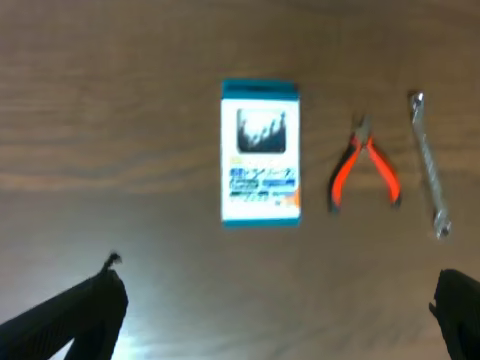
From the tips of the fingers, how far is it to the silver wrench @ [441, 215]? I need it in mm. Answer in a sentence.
The straight-line distance between the gripper tips and the silver wrench @ [441, 215] is 325 millimetres.
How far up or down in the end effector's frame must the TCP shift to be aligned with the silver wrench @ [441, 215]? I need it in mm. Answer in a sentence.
For the arm to point straight at the silver wrench @ [441, 215], its up/down shift in the gripper's frame is 117 millimetres down.
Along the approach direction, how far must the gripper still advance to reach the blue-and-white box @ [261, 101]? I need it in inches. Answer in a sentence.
For the fingertips to be even with the blue-and-white box @ [261, 101], the arm must advance 9.7 inches.
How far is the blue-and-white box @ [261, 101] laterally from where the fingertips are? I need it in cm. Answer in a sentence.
Taken left-right from the claw, the blue-and-white box @ [261, 101] is located 1.7 centimetres to the left.
